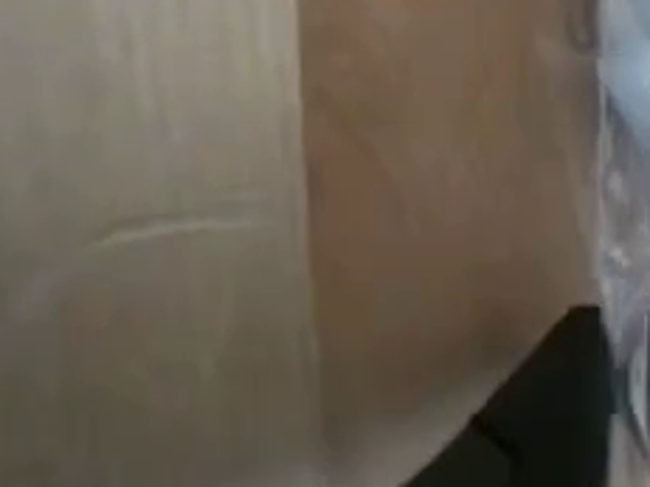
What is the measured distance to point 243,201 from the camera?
0.09 meters

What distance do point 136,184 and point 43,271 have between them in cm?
1.0

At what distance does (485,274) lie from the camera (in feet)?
0.34

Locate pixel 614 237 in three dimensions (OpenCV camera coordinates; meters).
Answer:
(0.035, -0.001, 0.106)

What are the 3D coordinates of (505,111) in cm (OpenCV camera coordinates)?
(2.0, -1.5, 10.2)

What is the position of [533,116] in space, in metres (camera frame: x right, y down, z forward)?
(0.024, -0.015, 0.104)

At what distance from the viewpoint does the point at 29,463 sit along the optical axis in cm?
8.8

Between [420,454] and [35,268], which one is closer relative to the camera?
[35,268]

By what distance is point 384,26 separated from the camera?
9.4 cm

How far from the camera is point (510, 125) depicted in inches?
4.04

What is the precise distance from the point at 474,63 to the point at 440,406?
0.04 meters

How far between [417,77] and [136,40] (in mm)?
28

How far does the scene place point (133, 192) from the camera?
3.43 inches

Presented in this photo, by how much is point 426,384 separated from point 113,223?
39mm

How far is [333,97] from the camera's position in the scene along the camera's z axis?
0.09 metres

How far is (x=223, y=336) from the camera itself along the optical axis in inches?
3.68

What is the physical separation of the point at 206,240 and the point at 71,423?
0.065 ft

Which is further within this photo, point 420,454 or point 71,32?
point 420,454

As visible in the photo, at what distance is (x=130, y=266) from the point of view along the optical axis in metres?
0.09
